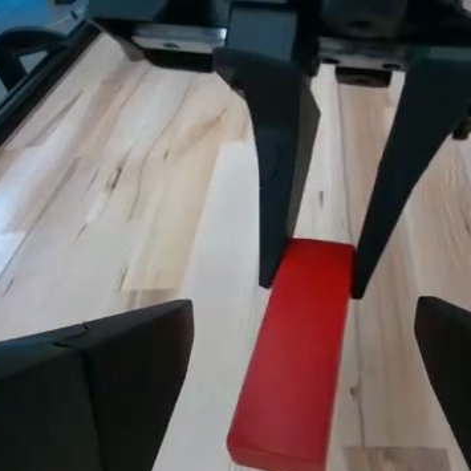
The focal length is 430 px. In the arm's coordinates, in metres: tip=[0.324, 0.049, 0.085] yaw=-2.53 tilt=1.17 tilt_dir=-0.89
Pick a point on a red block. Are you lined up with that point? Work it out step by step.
Red block: pixel (277, 442)
Spot straight below the gripper: (309, 356)
Gap right in the image ≈ -0.010 m
Gap up in the image ≈ -0.023 m
Image right, in the arm's axes = (cos(yaw), sin(yaw)) = (cos(-2.53), sin(-2.53)) = (-0.819, -0.574)
Image up, in the arm's axes = (-sin(yaw), cos(yaw)) = (0.574, -0.819)
Move = gap right × image right + gap up × image up = -0.010 × (-0.819, -0.574) + (-0.023) × (0.574, -0.819) = (-0.005, 0.025) m
New position = tip + move = (0.324, 0.049) + (-0.005, 0.025) = (0.319, 0.074) m
Length of the move = √((-0.005)² + 0.025²) = 0.025 m
Lined up (within 0.02 m)? 0.025 ≥ 0.02, so no
